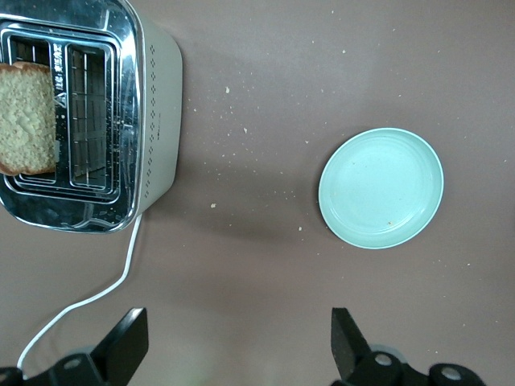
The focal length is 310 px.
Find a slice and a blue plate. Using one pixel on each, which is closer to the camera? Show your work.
Slice: pixel (27, 112), depth: about 29.5 cm
Blue plate: pixel (381, 188), depth: about 50.9 cm
Depths: 29.5 < 50.9
Closer: slice
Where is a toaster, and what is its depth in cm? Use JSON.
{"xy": [115, 66], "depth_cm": 29.2}
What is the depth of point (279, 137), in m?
0.491
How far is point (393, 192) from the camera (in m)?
0.511
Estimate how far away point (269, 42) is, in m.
0.453
